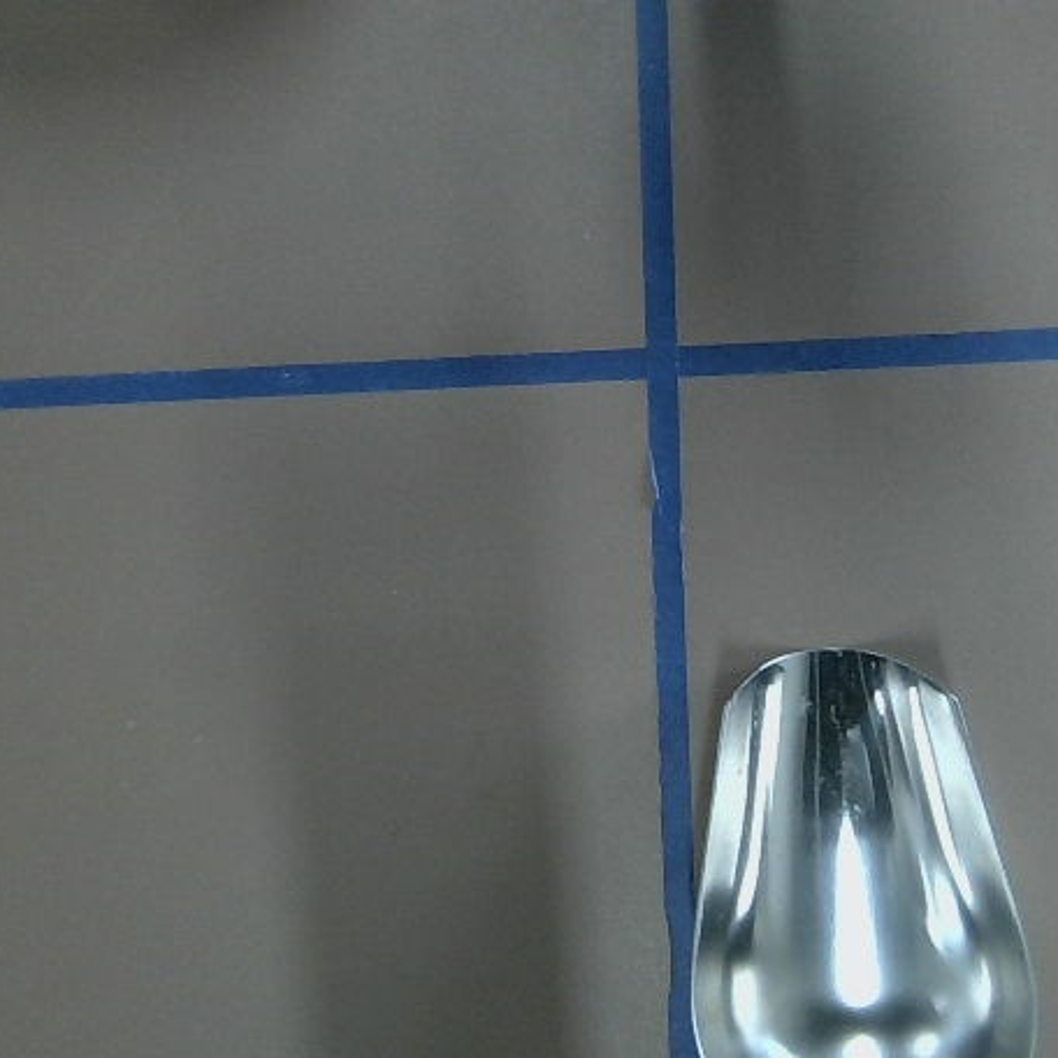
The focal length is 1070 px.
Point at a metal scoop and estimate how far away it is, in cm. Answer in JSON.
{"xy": [864, 973], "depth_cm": 32.4}
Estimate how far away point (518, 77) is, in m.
0.344
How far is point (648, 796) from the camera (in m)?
0.348
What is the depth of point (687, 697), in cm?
34.6
